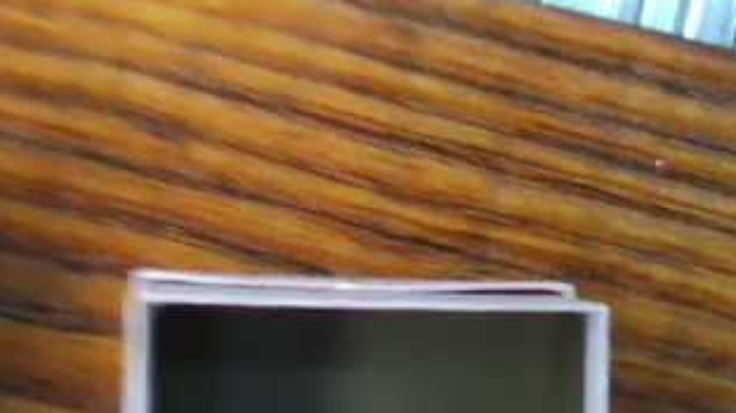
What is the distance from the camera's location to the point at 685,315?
1.348 feet

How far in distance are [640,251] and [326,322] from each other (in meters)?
0.12

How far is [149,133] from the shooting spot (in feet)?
1.29

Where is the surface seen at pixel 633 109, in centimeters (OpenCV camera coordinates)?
(10.1, -3.7, 40.9)

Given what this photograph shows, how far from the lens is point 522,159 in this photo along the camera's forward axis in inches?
15.96

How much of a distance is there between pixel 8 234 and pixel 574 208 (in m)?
0.21

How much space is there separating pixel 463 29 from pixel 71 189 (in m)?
0.16

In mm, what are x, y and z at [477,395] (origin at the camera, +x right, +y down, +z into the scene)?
(40, 70, 397)

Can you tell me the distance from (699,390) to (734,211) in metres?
0.07

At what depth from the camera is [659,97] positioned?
1.343 ft

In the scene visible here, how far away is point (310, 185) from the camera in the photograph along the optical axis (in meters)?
0.40

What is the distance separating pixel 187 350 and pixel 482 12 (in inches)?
6.59

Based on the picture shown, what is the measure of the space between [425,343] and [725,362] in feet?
0.38

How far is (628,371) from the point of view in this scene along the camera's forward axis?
40.9 cm

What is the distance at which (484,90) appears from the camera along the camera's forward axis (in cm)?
40.4

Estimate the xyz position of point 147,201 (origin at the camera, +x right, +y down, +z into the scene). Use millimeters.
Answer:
(-82, -2, 394)

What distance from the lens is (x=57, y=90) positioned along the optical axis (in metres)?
0.39

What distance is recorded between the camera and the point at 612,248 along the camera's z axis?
40.8 cm
